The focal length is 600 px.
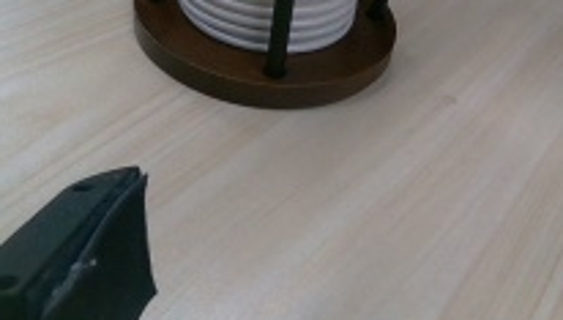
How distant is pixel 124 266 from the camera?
0.279ft

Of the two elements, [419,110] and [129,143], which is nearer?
[129,143]

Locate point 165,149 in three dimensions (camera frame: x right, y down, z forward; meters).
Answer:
(-0.037, -0.004, 0.195)

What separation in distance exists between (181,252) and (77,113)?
0.066 m

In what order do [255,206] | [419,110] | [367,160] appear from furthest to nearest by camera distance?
[419,110], [367,160], [255,206]

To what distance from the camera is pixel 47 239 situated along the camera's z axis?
0.072 metres

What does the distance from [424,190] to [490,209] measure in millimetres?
23

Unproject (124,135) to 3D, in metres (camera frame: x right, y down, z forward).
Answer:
(-0.051, -0.008, 0.196)

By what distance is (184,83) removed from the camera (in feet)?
0.715

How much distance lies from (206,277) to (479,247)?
0.282 feet

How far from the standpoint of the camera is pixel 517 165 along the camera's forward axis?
0.216m

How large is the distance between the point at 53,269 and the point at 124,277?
1.8cm

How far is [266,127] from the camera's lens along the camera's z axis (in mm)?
209

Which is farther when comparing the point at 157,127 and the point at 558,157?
the point at 558,157

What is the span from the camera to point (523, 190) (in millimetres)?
207

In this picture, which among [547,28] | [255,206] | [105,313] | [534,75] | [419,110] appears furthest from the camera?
[547,28]

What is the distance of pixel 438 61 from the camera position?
25.9 centimetres

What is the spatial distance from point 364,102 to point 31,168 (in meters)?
0.120

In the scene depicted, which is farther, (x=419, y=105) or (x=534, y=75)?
(x=534, y=75)

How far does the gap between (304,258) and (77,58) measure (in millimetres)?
115

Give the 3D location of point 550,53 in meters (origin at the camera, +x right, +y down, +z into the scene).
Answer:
(0.131, -0.052, 0.282)

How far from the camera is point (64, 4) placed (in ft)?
0.803

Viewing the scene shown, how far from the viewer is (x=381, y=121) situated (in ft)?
0.728
